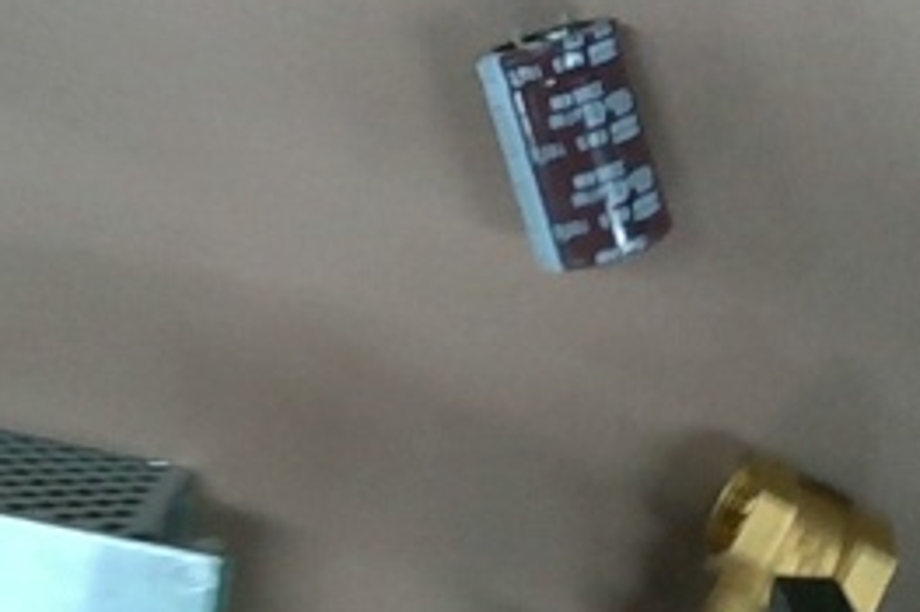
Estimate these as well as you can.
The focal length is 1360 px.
Question: How much jaw opening does the dark cylindrical electrolytic capacitor at [561, 103] require (centimeters)?
Answer: 2.8 cm.

Question: How long is the dark cylindrical electrolytic capacitor at [561, 103], measured along its longest visible side (centimeters)?
Answer: 4.7 cm.

Question: how far apart the dark cylindrical electrolytic capacitor at [561, 103] and the brass valve at [778, 526]
(Unit: centimeters)
Answer: 10.1 cm.

